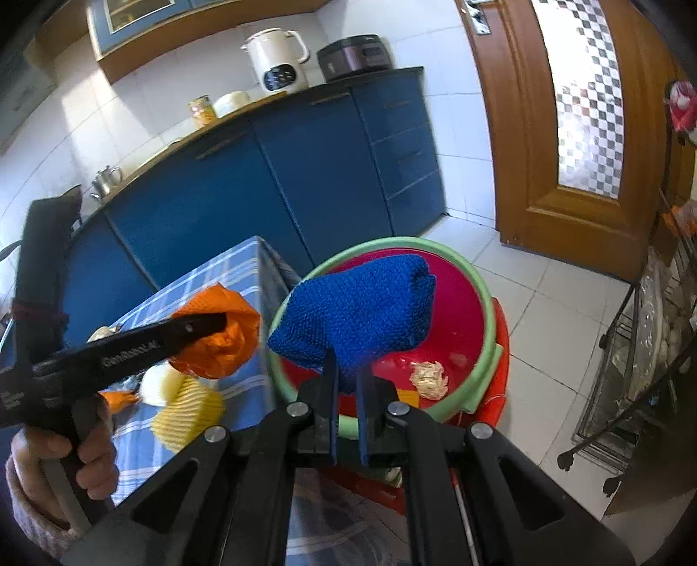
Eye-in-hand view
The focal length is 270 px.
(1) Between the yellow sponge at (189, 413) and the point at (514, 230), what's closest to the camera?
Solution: the yellow sponge at (189, 413)
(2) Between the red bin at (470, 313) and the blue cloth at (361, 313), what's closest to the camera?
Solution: the blue cloth
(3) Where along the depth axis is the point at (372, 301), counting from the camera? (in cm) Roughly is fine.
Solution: 11 centimeters
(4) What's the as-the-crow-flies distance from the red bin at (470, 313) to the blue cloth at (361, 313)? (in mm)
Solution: 231 millimeters
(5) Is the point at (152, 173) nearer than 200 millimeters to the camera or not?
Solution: no
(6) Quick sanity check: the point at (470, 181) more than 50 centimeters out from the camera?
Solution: yes
